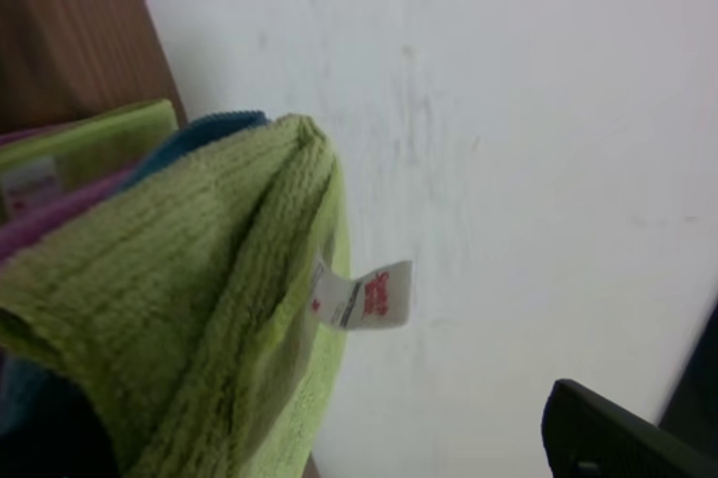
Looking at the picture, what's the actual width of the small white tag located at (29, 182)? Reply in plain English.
0.013 metres wide.

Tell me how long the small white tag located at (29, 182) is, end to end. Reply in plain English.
About 0.020 metres, I think.

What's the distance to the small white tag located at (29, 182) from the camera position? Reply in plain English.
Close to 0.142 metres.

